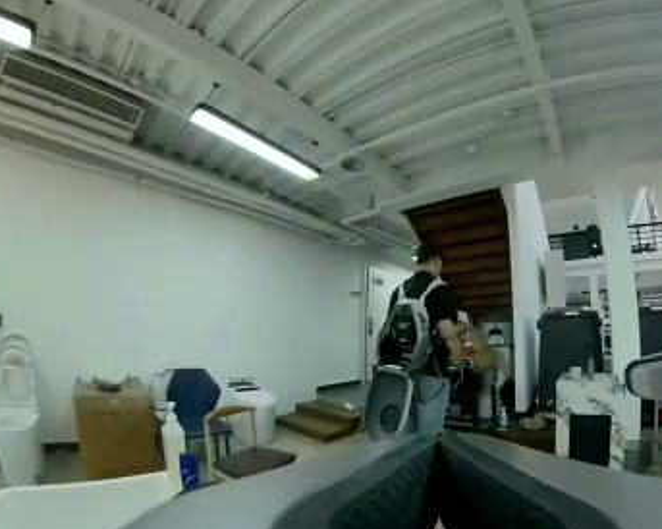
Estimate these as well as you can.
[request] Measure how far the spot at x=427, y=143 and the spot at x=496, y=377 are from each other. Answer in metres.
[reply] It's about 2.26 metres.
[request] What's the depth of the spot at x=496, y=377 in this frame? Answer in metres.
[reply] Roughly 2.09 metres.
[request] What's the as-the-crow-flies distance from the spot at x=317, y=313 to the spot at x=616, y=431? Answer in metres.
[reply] Around 3.82 metres.
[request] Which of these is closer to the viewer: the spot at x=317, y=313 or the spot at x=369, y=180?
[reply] Pretty sure it's the spot at x=369, y=180.
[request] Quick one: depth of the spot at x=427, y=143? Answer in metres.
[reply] It's roughly 2.56 metres from the lens.
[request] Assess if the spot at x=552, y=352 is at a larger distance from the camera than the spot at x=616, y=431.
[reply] yes
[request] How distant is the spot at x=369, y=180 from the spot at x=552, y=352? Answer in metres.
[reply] I'd say 2.69 metres.
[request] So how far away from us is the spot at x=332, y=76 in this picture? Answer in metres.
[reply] I'd say 1.98 metres.
